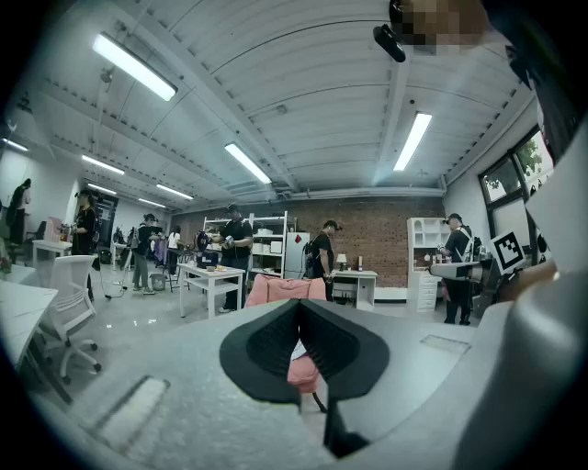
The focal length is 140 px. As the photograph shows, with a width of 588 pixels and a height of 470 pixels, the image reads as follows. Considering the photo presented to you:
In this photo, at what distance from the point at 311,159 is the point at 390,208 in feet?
6.903

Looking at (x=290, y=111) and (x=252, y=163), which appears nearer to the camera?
(x=290, y=111)

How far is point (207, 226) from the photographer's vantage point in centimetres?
408.9

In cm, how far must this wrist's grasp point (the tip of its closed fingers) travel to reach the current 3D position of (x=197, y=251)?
186.0

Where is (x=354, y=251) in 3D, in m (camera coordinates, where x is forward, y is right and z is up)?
(2.987, 1.277, -0.500)

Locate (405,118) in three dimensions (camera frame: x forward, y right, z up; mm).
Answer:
(1271, 1445, 1485)

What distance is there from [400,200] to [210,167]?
4497 millimetres

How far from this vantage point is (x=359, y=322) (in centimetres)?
6.9

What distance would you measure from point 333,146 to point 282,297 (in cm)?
227.0

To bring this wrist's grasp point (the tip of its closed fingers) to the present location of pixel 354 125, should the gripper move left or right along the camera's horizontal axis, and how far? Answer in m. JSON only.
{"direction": "right", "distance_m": 0.769}

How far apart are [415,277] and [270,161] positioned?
3.496 metres

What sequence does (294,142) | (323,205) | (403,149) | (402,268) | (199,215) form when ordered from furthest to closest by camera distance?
(199,215) > (323,205) > (402,268) > (294,142) > (403,149)

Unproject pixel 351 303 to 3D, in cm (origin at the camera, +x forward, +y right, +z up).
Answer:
(257.1, 111.2, -151.9)

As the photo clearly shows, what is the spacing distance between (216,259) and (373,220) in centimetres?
312.9

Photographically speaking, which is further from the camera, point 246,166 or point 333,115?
point 246,166

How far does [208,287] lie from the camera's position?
1.275 metres

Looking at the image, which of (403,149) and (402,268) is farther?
(402,268)

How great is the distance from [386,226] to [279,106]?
9.878 ft

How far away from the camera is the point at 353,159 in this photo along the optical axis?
227.4 cm

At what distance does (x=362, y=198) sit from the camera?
10.262 ft

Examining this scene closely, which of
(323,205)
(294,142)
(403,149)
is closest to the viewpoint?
(403,149)

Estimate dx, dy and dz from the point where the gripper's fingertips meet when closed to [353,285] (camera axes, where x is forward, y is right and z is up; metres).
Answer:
(2.644, 1.189, -1.154)

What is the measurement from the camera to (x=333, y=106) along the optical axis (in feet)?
4.383

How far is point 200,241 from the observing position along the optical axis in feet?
4.805

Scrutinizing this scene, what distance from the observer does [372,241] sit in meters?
2.879

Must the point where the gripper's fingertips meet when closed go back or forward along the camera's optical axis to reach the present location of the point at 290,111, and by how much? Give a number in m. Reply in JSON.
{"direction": "forward", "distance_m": 1.353}

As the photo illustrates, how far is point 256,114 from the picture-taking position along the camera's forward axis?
1.502 metres
